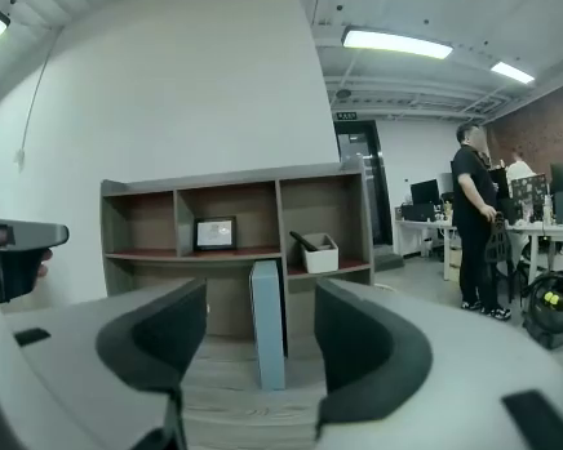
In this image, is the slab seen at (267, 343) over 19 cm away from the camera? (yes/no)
yes

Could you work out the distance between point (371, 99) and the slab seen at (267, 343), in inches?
136.8 in

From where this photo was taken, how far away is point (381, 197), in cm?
321.5 cm

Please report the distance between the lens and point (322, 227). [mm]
668 mm

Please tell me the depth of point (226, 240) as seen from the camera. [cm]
63.2 cm

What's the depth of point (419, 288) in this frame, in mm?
2166 mm

